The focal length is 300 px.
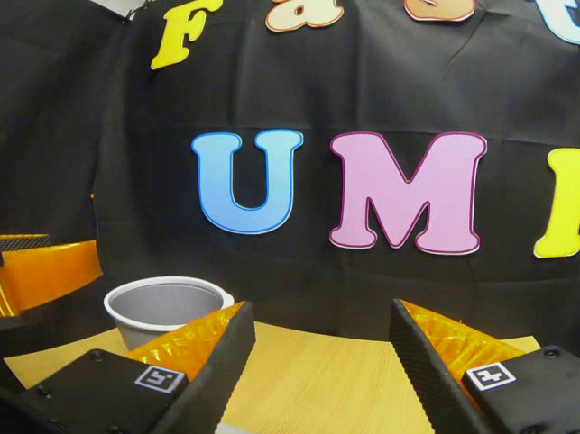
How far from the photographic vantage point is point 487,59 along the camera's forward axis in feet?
1.415

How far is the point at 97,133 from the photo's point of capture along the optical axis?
842 mm

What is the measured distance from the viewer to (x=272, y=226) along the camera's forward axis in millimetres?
686

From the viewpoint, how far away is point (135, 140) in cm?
81.7

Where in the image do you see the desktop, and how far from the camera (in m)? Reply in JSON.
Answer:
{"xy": [329, 401], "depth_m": 0.426}

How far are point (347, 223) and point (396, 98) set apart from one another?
326 mm

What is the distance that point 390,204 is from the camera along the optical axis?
0.573 m

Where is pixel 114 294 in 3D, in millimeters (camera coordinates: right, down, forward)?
(-322, 171, 441)

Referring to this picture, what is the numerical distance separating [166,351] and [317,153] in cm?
57.5

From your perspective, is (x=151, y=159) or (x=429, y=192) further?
(x=151, y=159)

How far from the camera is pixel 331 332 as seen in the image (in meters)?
0.691

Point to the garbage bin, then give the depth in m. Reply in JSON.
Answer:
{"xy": [165, 306], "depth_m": 0.567}

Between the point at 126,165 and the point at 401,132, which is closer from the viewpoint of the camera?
the point at 401,132

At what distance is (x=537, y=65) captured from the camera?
0.381m

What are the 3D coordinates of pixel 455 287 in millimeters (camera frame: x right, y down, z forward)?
(365, 193, 556)

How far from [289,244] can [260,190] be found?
16.1 cm

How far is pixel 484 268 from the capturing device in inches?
20.61

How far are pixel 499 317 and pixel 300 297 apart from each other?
0.507m
